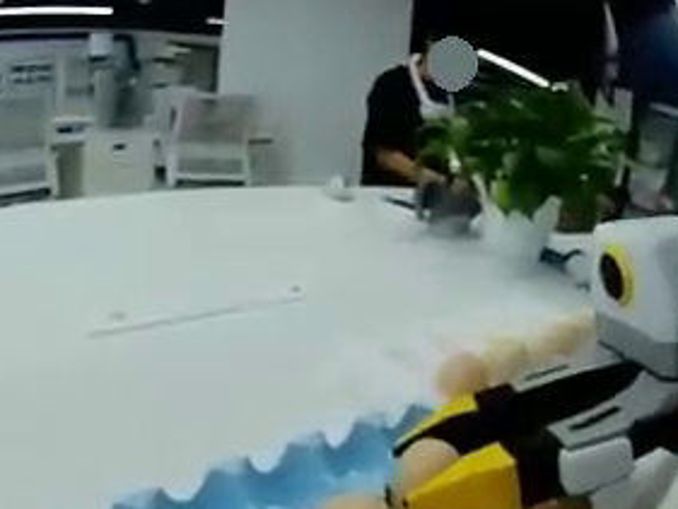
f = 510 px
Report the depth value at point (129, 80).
121.6 in

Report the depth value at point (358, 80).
134.0 in

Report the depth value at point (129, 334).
16.3 in

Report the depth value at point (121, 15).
232.3 in

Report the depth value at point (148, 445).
11.0 in

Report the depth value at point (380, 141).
64.9 in

